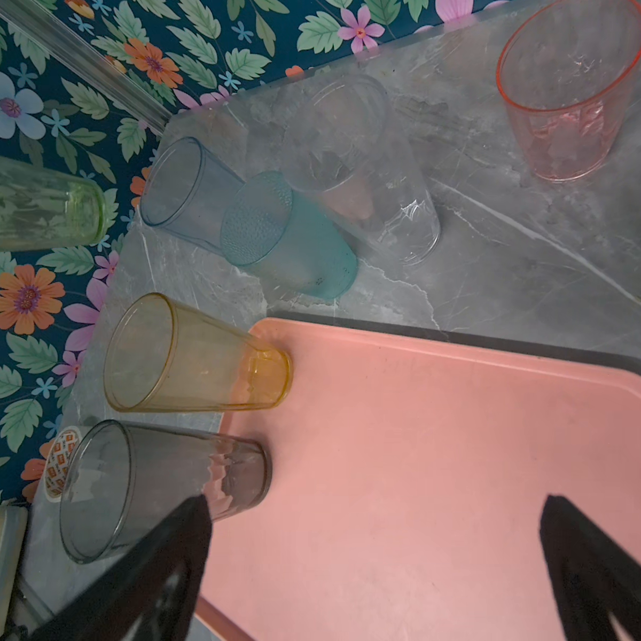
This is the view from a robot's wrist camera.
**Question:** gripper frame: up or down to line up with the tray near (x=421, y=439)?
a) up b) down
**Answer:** b

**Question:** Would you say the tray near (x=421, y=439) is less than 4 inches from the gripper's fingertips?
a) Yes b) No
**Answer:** b

